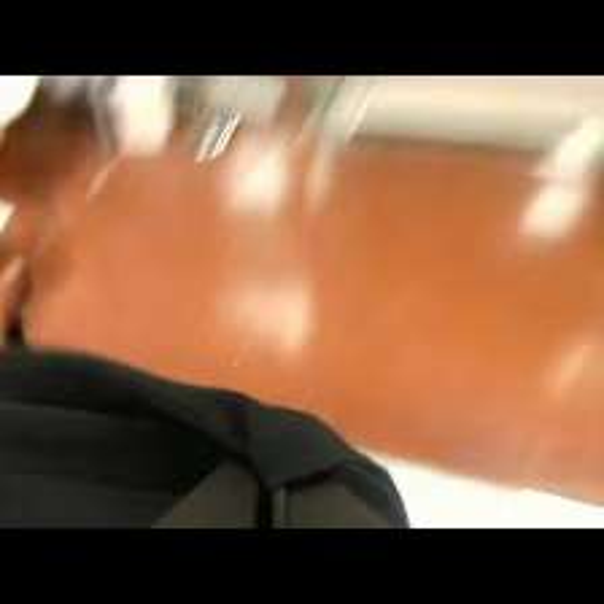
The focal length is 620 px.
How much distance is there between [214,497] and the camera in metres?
0.147
